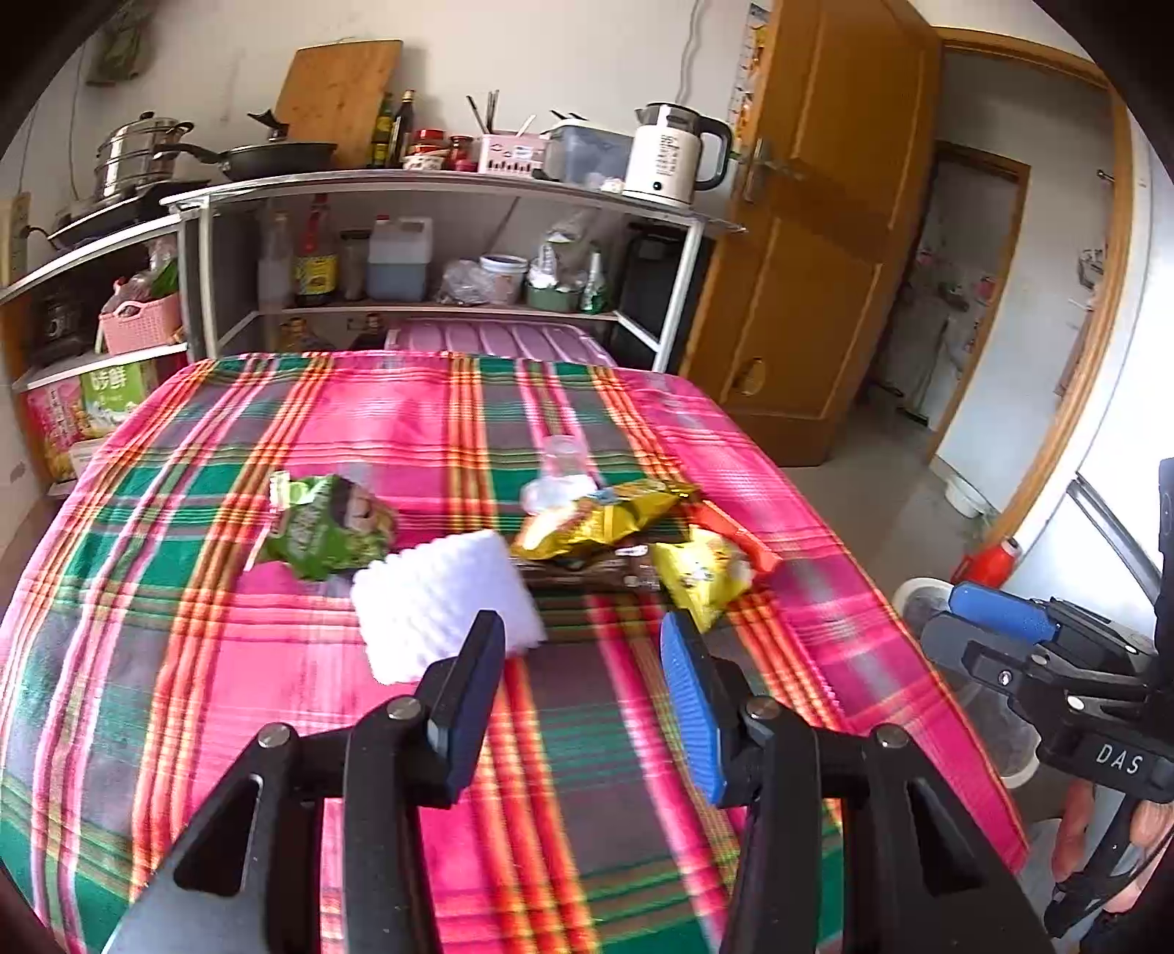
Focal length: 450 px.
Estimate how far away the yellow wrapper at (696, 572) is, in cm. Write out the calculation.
Physical size ~ 4.3 cm
Edge pixels: (670, 596), (731, 541)
Apparent size = sqrt((731 - 670)**2 + (596 - 541)**2) = 82 px
Distance from the camera = focal length * physical size / apparent size = 450 * 4.3 / 82 = 23.6 cm
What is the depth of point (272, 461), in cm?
25.0
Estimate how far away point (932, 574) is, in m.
1.21
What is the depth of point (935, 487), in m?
1.85
